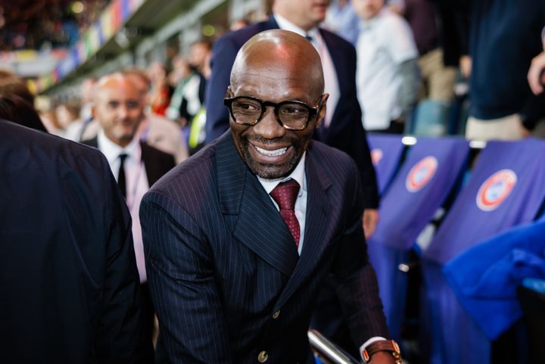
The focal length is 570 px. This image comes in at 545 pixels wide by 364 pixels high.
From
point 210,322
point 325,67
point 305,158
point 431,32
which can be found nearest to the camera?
point 210,322

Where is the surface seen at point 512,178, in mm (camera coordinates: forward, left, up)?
(2492, -1045, 13)

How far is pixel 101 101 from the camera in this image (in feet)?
10.1

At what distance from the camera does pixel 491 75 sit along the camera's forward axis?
3.08m

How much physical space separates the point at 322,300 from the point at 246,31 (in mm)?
1255

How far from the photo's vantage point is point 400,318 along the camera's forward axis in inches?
110

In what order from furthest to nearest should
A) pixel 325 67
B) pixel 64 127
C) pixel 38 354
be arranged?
pixel 64 127, pixel 325 67, pixel 38 354

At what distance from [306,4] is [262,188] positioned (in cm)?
106

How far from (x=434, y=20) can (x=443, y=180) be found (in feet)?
9.43

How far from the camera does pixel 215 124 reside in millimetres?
2176

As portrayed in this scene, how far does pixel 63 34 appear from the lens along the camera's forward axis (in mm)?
37250

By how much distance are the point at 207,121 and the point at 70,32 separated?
37832mm

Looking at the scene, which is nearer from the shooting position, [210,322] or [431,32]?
[210,322]

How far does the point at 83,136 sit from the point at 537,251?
3868 millimetres

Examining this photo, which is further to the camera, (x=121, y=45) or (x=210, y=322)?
(x=121, y=45)

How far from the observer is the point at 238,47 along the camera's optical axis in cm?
215

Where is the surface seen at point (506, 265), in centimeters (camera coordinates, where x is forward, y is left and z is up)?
(205, -84, -30)

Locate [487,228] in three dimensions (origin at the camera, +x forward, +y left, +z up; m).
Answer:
(2.45, -0.92, -0.20)

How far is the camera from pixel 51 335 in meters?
1.16

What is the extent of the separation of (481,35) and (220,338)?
249 cm

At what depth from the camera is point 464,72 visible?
13.5 ft

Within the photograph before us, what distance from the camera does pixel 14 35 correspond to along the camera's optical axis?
3775 cm

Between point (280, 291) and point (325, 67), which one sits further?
point (325, 67)
